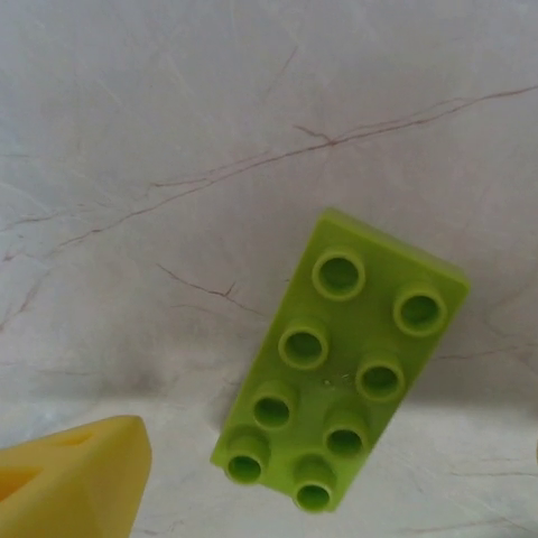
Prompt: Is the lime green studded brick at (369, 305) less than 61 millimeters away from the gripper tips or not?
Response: Yes

